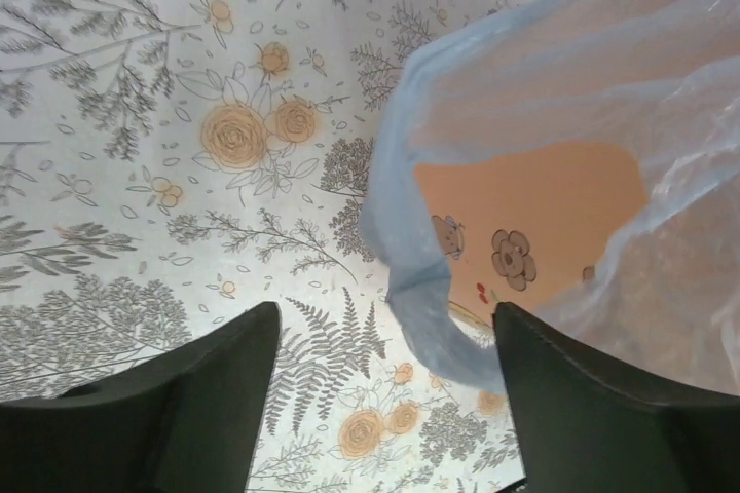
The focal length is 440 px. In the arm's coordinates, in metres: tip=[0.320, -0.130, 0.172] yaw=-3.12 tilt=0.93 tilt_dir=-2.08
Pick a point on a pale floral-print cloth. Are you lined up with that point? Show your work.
Pale floral-print cloth: pixel (168, 118)
Going straight down, the gripper lands at: (249, 258)
Gap right in the image: about -0.044 m
Gap up in the image: about 0.082 m
Image right, in the arm's axes = (cos(yaw), sin(yaw)) = (cos(-3.12), sin(-3.12)) = (-1.000, -0.022)
Image up, in the arm's axes = (-sin(yaw), cos(yaw)) = (0.022, -1.000)
Move = gap right * image right + gap up * image up = -0.044 * (-1.000, -0.022) + 0.082 * (0.022, -1.000) = (0.046, -0.081) m
New position = tip + move = (0.320, -0.130) + (0.046, -0.081) = (0.366, -0.211) m
Distance to move = sqrt(0.046^2 + (-0.081)^2) = 0.093 m
Lined up (within 0.02 m)? 0.093 >= 0.02, so no
